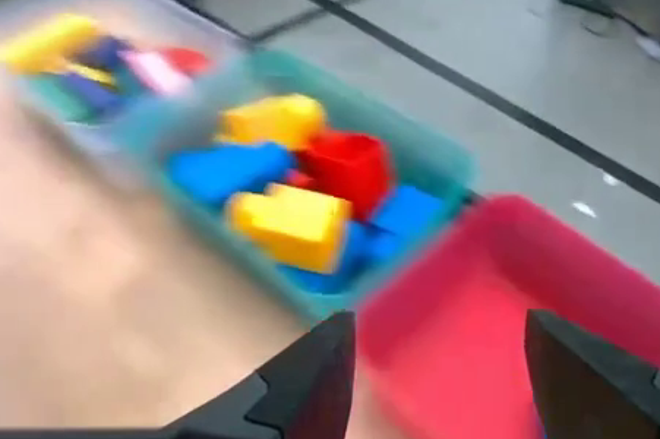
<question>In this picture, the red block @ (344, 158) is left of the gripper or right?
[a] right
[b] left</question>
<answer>b</answer>
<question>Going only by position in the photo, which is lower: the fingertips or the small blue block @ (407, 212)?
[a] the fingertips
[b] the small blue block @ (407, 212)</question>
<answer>a</answer>
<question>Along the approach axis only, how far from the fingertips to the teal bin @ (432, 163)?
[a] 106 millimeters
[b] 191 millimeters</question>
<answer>b</answer>
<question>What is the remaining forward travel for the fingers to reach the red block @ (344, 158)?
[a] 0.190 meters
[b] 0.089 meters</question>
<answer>a</answer>
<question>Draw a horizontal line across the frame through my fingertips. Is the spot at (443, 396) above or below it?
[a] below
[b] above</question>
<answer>a</answer>
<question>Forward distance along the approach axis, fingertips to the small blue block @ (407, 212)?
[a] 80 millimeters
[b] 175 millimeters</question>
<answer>b</answer>
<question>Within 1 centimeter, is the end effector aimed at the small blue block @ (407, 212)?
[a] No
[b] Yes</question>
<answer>a</answer>
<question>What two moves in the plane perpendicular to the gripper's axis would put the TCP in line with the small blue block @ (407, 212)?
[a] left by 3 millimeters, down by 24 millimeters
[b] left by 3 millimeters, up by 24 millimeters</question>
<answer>a</answer>
